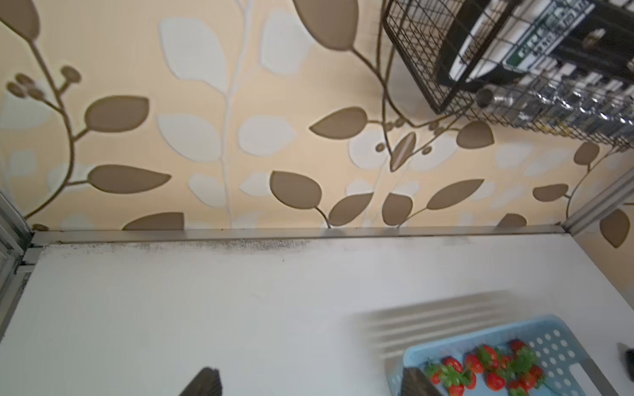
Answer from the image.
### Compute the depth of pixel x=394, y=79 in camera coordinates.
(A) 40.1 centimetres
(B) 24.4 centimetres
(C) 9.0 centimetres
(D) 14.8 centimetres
A

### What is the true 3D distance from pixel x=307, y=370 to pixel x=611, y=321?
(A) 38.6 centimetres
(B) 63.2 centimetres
B

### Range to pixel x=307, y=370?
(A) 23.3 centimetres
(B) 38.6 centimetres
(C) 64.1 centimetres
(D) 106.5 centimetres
B

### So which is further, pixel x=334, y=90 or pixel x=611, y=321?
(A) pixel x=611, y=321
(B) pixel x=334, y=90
A

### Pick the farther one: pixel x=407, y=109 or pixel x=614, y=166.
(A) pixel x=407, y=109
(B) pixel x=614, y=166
B

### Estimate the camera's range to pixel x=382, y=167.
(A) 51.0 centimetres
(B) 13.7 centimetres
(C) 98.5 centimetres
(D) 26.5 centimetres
A

